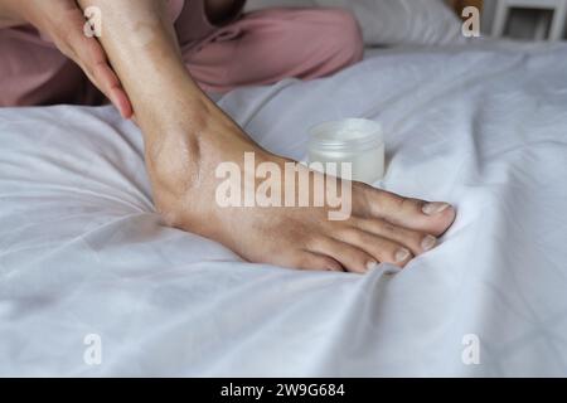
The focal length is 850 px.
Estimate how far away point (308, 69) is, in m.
1.043
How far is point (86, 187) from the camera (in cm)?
75.2
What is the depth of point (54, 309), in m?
0.594
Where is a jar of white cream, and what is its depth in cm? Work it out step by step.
Position in the image: (349, 147)
Endpoints: (310, 134), (383, 159)
Size in pixels = √((383 - 310)² + (159 - 134)²) = 77 px
Physical size ≈ 7.0 cm
Distance from the camera = focal length × physical size / size in pixels = 850 × 7.0 / 77 = 77.3 cm
